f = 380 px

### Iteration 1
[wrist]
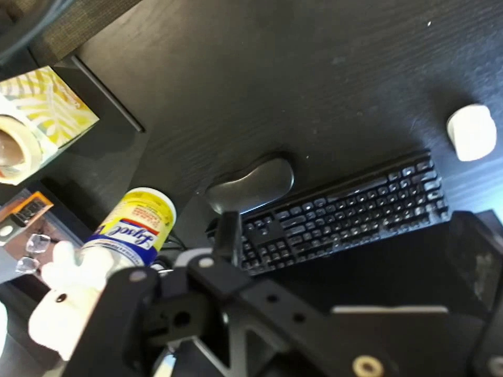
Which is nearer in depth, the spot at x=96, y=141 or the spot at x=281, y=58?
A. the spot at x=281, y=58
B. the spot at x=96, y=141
A. the spot at x=281, y=58
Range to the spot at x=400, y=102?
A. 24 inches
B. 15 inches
A. 24 inches
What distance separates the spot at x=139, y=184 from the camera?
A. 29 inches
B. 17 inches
A. 29 inches

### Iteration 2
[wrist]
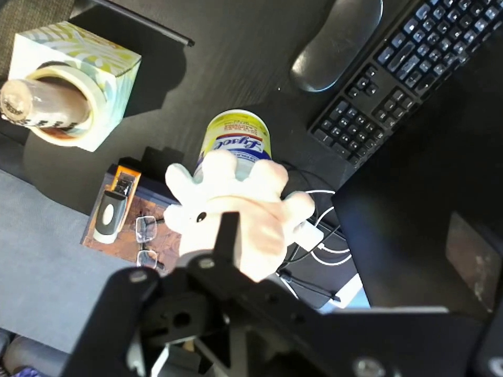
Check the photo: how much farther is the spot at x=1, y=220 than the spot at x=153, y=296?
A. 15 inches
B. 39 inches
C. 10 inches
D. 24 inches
B. 39 inches
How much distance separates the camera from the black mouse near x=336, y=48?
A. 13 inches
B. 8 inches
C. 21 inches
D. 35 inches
C. 21 inches

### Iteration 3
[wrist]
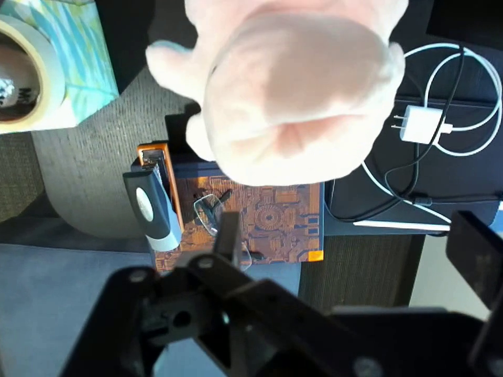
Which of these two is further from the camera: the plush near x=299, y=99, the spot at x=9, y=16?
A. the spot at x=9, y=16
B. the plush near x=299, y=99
A. the spot at x=9, y=16
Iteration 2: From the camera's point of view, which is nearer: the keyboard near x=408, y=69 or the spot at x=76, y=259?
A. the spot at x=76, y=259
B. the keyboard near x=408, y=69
B. the keyboard near x=408, y=69

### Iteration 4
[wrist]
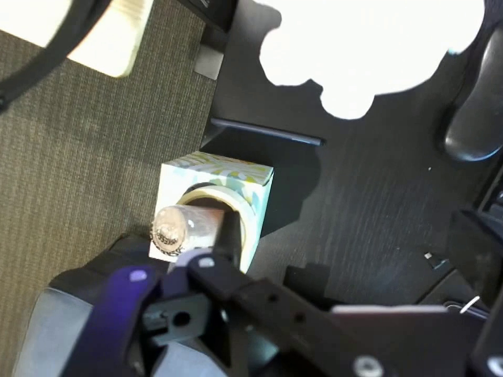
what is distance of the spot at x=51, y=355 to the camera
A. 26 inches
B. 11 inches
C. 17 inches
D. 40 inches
D. 40 inches
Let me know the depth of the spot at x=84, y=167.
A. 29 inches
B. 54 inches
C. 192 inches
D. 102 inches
B. 54 inches
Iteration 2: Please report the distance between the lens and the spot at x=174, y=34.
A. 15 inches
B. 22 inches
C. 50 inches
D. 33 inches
B. 22 inches
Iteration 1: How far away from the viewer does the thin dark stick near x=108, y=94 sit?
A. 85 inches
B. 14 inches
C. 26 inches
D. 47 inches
C. 26 inches
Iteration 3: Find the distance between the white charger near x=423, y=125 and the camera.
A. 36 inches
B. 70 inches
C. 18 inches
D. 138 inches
C. 18 inches
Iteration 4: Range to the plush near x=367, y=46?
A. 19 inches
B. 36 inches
A. 19 inches
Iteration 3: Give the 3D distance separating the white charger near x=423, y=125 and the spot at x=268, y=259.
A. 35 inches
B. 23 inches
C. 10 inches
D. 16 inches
C. 10 inches
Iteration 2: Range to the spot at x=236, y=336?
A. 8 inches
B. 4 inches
B. 4 inches
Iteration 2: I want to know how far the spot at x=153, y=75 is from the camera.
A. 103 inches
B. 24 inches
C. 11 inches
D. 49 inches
B. 24 inches
